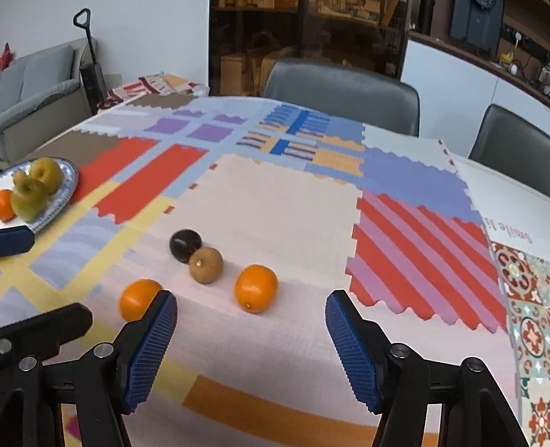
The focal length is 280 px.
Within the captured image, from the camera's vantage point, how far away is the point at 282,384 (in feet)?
0.53

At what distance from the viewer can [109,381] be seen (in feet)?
0.20

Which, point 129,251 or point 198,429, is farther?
point 129,251

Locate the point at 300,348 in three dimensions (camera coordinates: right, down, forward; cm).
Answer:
(1.9, 8.7, 18.3)

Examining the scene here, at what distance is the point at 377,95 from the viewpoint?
1.814ft

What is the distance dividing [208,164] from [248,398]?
286 mm

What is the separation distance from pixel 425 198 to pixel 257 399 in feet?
1.07

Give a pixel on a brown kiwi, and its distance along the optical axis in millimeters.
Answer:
(206, 265), 203 millimeters

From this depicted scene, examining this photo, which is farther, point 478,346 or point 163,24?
point 163,24

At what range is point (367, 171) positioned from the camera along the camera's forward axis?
38.5 cm

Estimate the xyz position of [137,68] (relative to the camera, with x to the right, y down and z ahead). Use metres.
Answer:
(-0.904, -1.045, 1.519)

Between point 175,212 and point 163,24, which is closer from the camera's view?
point 175,212

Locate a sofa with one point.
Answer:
(19, 110)

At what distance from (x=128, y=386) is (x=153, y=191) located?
27.0 centimetres

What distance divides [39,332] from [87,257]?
162mm

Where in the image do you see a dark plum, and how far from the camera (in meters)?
(184,244), 0.219 meters

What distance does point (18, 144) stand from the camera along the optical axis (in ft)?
3.86

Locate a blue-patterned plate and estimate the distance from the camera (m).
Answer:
(68, 183), 0.281 m

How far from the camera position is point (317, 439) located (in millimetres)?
133

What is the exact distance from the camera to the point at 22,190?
209mm

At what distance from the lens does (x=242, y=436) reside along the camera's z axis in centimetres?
13.2
